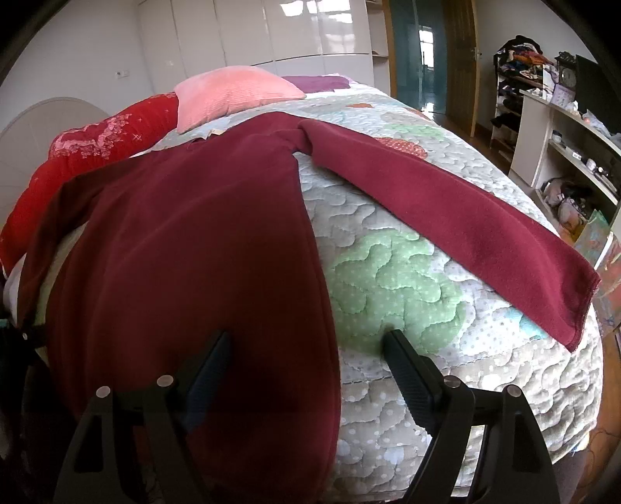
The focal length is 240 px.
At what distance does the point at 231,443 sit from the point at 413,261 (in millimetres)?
140

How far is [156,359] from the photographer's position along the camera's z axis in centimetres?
10.8

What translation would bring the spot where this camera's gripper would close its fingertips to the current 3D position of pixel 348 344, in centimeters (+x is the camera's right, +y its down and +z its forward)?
(2.0, 0.1, -1.7)

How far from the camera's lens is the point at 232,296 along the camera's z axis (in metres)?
0.13

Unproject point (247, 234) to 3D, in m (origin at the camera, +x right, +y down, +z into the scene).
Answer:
(-0.039, -0.022, 0.153)

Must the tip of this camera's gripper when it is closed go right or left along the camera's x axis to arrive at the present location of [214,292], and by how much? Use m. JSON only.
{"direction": "left", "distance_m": 0.053}

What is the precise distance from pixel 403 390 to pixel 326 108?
0.53m

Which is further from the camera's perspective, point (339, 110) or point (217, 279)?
point (339, 110)

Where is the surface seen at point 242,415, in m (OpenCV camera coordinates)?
(-0.030, 0.068, 0.093)

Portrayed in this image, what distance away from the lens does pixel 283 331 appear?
113 mm

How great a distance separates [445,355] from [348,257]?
81mm

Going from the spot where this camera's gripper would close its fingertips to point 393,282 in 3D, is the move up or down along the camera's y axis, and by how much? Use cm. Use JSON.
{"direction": "up", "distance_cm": 2.8}

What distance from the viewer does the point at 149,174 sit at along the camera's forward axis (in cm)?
29.2

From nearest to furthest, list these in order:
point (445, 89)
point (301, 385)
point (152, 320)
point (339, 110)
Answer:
point (301, 385) < point (152, 320) < point (339, 110) < point (445, 89)

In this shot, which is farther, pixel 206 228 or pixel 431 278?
pixel 206 228

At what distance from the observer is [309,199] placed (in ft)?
0.63

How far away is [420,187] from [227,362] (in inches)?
6.43

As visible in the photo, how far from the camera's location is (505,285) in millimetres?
104

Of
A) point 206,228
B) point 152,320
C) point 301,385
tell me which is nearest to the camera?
point 301,385

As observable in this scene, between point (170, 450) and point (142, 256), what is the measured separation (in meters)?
0.15

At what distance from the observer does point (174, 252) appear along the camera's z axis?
0.493ft

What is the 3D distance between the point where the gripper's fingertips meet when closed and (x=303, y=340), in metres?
0.02

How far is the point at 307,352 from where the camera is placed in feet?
0.35

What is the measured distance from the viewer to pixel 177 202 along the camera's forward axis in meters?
0.20

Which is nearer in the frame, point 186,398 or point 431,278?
point 186,398

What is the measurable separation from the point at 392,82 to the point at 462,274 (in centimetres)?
296.9

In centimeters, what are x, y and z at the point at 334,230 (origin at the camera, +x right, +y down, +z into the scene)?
(1.9, -2.5, 16.1)
